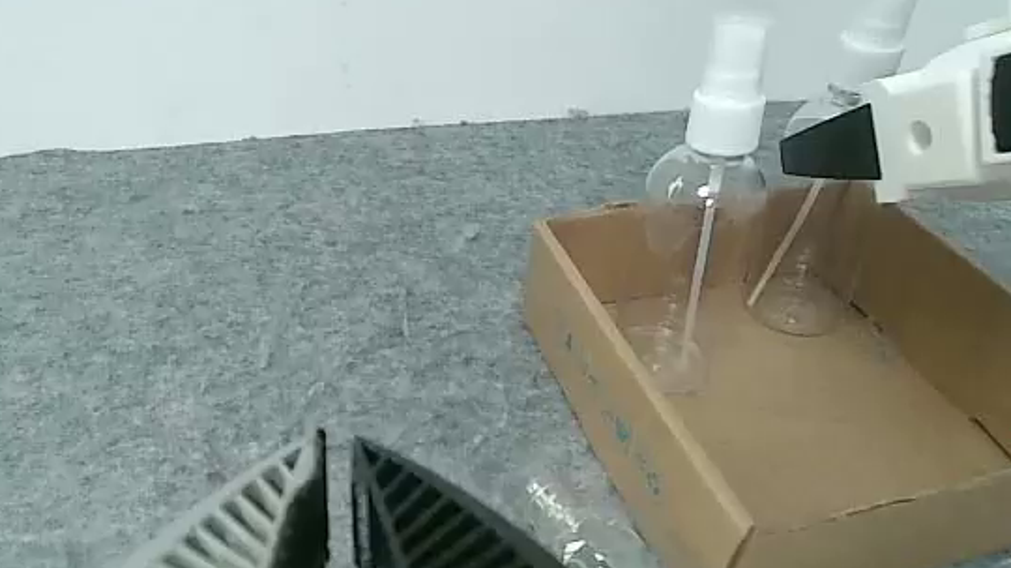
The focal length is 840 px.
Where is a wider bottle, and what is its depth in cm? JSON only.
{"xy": [706, 184], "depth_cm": 28.3}
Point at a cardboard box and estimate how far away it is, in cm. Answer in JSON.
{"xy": [839, 462], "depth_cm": 31.3}
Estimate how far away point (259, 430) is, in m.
0.320
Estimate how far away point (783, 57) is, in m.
0.516
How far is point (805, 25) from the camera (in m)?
0.504
